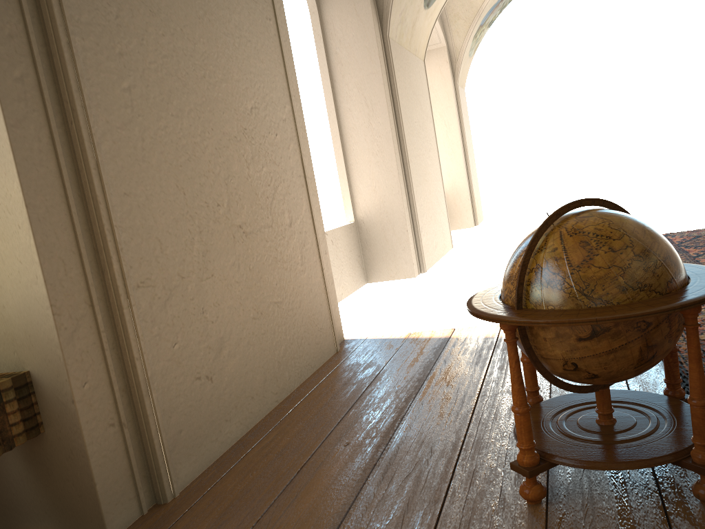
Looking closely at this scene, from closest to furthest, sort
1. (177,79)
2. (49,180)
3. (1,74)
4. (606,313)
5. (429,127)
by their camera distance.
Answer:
(606,313), (1,74), (49,180), (177,79), (429,127)

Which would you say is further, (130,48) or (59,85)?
(130,48)

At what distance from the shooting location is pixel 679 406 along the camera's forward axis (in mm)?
3302

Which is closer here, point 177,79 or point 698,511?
point 698,511

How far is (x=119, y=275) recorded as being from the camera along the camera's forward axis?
11.8 feet

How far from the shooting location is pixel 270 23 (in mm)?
6042

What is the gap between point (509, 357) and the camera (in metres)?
2.97

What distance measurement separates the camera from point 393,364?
5.84 m

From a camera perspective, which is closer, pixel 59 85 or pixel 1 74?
pixel 1 74

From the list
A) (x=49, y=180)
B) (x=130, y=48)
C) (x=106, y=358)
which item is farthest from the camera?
(x=130, y=48)

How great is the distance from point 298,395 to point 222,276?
1379mm

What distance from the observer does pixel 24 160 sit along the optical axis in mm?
3176

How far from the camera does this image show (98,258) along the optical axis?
3.58 meters

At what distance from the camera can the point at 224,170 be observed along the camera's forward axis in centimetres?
489

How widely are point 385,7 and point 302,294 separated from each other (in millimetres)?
6524

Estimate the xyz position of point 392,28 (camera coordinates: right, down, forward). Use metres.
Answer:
(0.70, -4.36, 10.72)

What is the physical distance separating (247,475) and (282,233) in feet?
8.06

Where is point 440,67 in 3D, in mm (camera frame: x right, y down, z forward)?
(2520, -5992, 17521)

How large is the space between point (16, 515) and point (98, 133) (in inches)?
90.7

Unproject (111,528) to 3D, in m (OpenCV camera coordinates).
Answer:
(-1.36, 1.42, 3.44)

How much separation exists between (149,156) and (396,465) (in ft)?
8.31

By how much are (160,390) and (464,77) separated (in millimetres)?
17082

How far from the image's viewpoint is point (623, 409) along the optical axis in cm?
341
